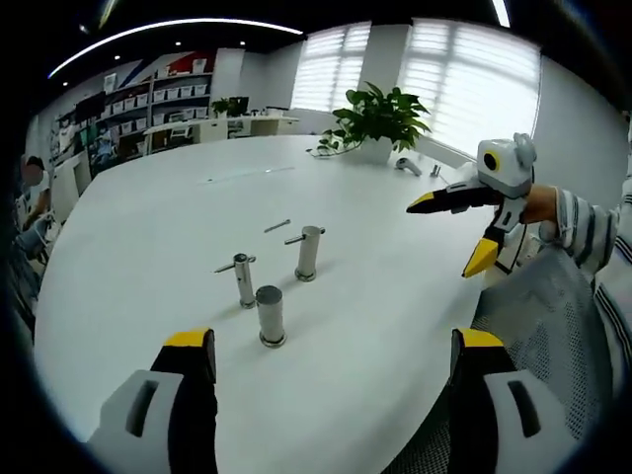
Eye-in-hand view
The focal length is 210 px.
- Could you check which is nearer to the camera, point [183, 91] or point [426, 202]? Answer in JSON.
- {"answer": "point [426, 202]"}
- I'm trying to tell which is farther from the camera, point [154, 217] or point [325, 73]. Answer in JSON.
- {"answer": "point [325, 73]"}
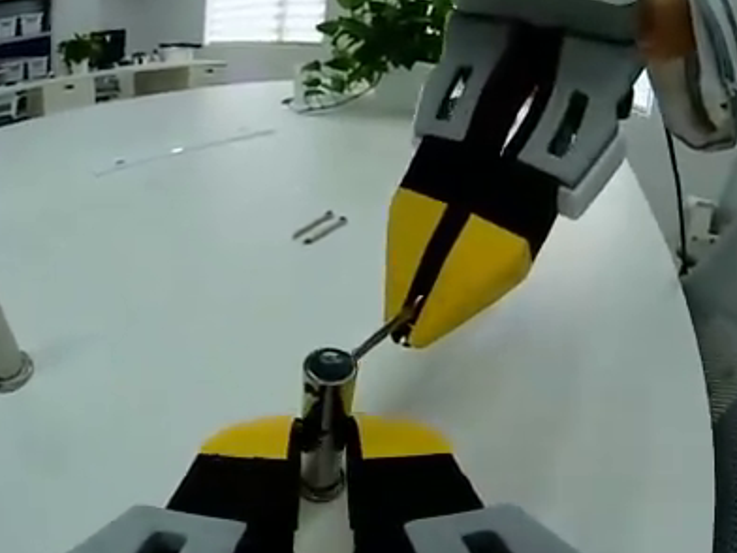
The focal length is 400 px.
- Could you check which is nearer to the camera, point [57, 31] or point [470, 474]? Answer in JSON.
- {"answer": "point [470, 474]"}
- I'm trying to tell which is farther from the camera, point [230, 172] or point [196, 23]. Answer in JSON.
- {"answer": "point [196, 23]"}
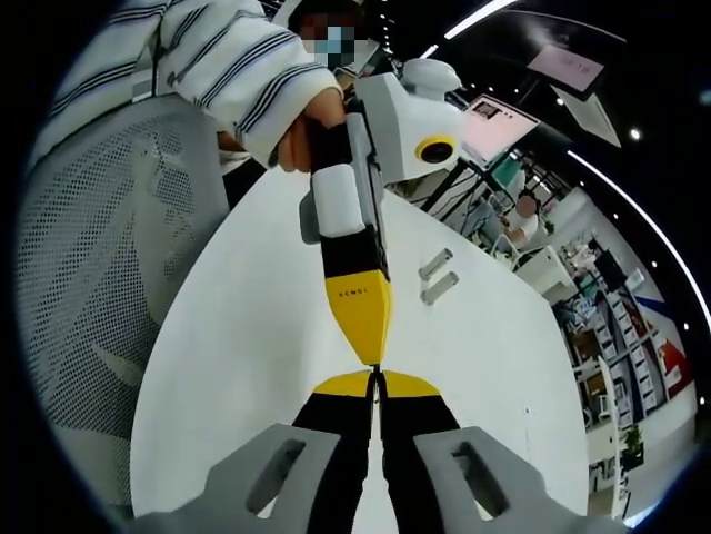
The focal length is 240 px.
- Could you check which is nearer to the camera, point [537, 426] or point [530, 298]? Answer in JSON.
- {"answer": "point [537, 426]"}
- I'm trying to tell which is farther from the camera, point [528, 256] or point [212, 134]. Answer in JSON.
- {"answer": "point [528, 256]"}
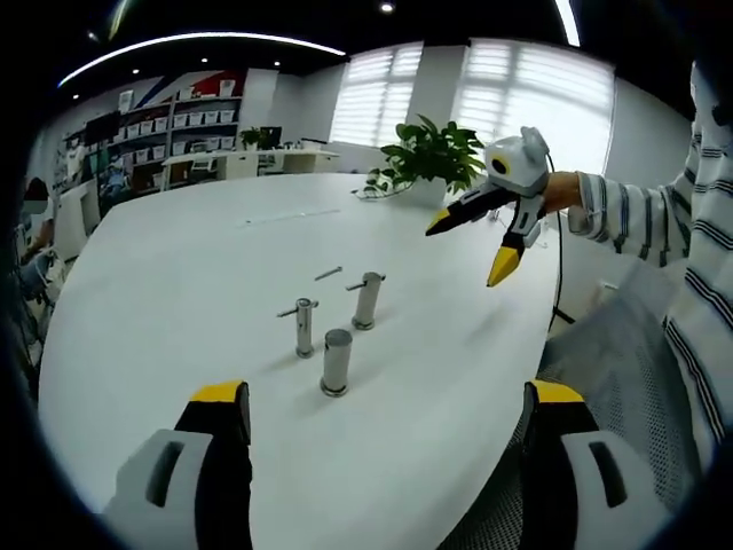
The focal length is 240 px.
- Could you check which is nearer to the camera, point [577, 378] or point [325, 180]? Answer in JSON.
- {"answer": "point [577, 378]"}
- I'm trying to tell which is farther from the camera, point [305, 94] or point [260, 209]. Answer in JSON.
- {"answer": "point [305, 94]"}
